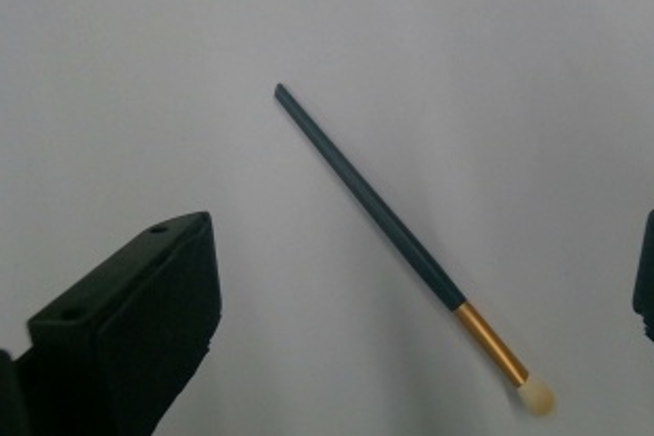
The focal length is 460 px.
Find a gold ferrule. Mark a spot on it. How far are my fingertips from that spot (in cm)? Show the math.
Where the fingertips would meet: at (420, 223), depth ≈ 11.2 cm
Gold ferrule: at (472, 321), depth ≈ 16.3 cm
Forward = object depth - fingertip depth = 16.3 - 11.2 = 5.1 cm
Right of the fingertips ≈ 2.3 cm
Down from the fingertips ≈ 3.8 cm
Distance = sqrt(forward^2 + right^2 + down^2) = sqrt(5.1^2 + 2.3^2 + 3.8^2) = 6.8 cm
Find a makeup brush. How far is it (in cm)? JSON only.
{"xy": [535, 393], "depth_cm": 15.9}
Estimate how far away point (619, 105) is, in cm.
17.9
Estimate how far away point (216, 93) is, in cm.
18.2
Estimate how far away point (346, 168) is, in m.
0.17
